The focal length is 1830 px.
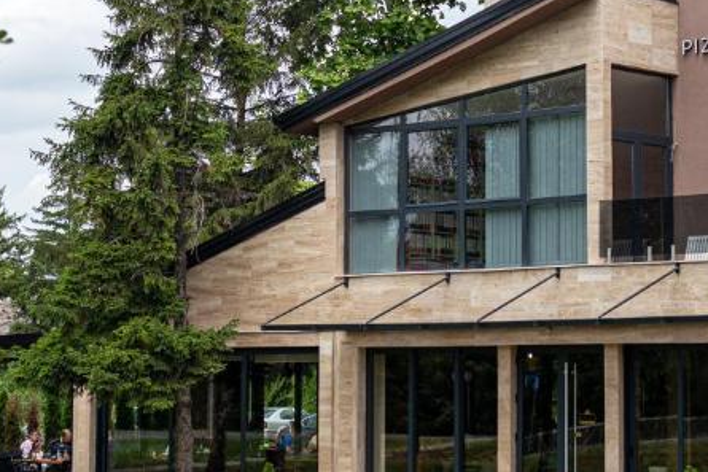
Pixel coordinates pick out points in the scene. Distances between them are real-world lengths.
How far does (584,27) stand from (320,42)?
827 inches

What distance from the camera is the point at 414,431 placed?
1192 inches

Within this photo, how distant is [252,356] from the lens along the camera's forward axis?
107ft

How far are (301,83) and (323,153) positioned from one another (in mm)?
14824

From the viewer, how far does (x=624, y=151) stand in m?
28.6

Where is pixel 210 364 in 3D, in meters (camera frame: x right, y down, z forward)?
(-2.42, 2.18, 31.14)

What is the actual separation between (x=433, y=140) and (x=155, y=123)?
15.5 ft

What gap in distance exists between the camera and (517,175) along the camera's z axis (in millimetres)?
29249

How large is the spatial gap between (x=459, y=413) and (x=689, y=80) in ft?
21.5

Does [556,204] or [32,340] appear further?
[32,340]

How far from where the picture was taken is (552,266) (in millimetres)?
28224

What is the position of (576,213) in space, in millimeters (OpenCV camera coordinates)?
(3455, -346, 28289)

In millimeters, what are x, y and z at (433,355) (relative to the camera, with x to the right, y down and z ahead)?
(1314, 1965, 30237)

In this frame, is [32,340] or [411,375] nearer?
[411,375]

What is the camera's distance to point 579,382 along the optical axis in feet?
92.6

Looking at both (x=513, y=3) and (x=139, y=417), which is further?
(x=139, y=417)

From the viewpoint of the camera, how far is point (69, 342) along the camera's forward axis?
3113 cm

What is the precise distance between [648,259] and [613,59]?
335 centimetres

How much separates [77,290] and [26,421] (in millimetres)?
20342

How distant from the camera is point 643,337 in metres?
26.9

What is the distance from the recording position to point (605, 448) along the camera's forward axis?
27564mm
